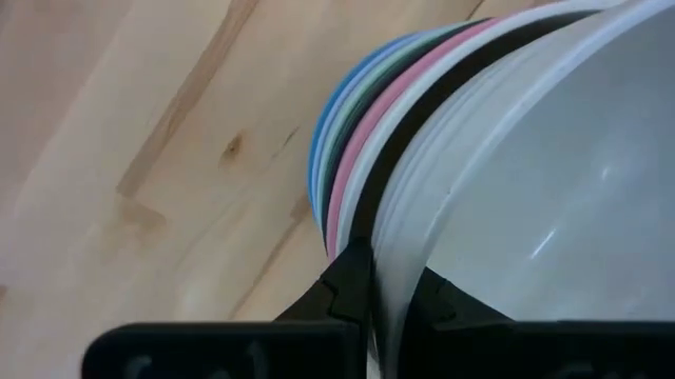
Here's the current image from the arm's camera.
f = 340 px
1. Which sits in front relative to the camera, pixel (615,343) or pixel (136,65)?
Pixel (615,343) is closer to the camera.
2. I'd like the distance from the camera to pixel (227,216).
About 251 mm.
3. I'm trying to figure out if pixel (84,254) or pixel (524,310) is closer to the camera. Which?
Pixel (524,310) is closest.
